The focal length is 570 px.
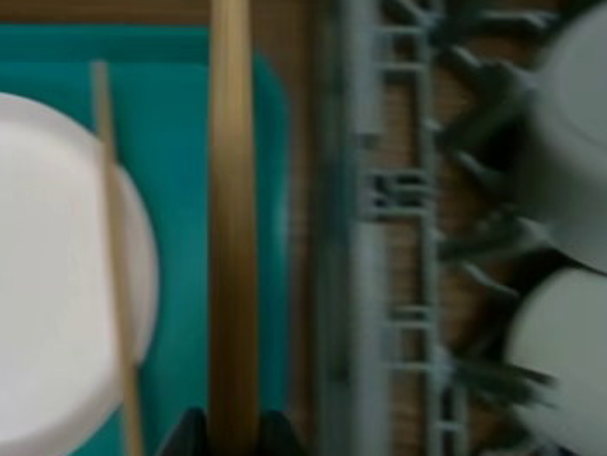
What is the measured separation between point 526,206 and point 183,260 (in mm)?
154

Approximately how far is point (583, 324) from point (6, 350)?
24.7 centimetres

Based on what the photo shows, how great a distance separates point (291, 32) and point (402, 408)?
198 mm

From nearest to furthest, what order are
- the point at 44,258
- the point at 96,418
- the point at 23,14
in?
the point at 96,418, the point at 44,258, the point at 23,14

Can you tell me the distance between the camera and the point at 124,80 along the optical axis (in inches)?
11.19

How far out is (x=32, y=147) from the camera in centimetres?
26.7

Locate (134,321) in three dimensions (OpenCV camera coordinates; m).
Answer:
(-0.077, 0.042, 0.249)

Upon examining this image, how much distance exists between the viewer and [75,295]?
0.263 m

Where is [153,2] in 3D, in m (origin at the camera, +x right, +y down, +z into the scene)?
(-0.081, -0.121, 0.296)

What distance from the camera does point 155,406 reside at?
0.264 metres

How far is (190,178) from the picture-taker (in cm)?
28.0

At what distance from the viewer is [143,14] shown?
11.60 inches

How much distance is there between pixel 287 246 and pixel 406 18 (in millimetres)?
129

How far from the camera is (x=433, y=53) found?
0.944ft

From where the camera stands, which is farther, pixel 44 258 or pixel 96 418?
pixel 44 258

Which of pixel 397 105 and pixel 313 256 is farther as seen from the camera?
pixel 397 105

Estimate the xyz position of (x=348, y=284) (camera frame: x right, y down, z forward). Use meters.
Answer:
(0.016, 0.021, 0.217)

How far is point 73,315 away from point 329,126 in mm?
150

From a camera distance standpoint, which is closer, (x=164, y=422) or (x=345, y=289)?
(x=345, y=289)

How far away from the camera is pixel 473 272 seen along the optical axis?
0.273 meters

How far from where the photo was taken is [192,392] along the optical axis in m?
0.267

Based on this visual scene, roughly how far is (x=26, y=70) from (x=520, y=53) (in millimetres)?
253

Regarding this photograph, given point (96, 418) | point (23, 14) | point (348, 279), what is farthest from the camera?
point (23, 14)
